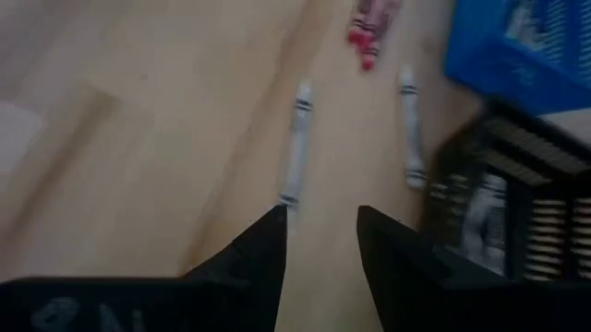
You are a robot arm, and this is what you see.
Measured point to point, the point at <271, 45> and the grey-white paper-wrapped crayons near <295, 142> are 6.9 centimetres apart.
The grey-white paper-wrapped crayons near <295, 142> has a depth from the camera of 18.9 centimetres.
The point at <162, 42> lies at a distance from the light wooden table near <139, 138> of about 6.2 centimetres.
The distance from the camera to the point at <487, 213> is 21.0 centimetres.
